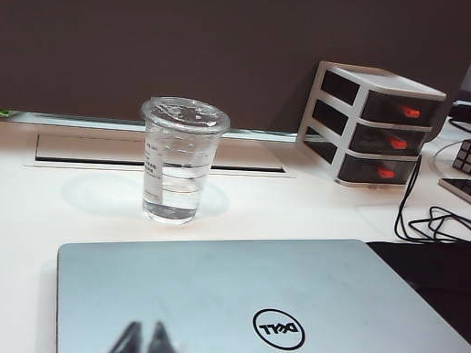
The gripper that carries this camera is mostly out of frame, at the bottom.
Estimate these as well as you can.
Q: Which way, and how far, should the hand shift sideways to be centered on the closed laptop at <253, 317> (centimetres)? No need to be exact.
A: Right 6 centimetres.
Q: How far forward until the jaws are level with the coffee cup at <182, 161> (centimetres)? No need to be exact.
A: 31 centimetres.
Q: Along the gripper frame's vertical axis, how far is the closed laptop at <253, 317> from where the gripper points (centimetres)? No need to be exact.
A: Down 18 centimetres.
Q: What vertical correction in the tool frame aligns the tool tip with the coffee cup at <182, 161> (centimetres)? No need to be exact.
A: Down 11 centimetres.
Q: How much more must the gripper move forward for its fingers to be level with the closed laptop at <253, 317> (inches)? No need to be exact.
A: 6 inches.
